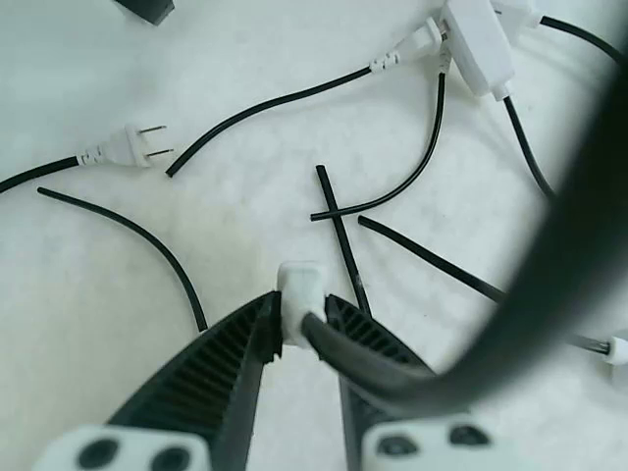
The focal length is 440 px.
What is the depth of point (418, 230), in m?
0.225
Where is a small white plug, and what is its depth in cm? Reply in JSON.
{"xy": [130, 147], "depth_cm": 23.8}
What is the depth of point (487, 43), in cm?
22.2
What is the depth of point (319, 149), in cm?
24.2
